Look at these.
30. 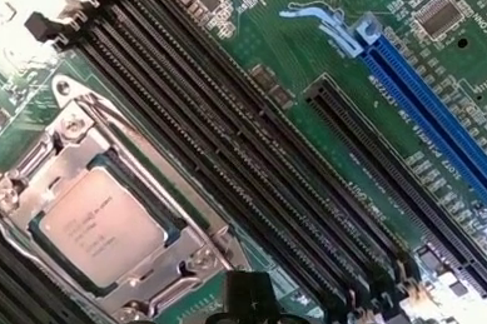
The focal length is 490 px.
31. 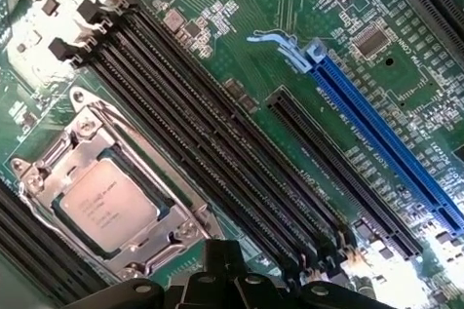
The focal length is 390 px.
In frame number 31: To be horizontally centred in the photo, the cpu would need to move right.
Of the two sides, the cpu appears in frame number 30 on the left.
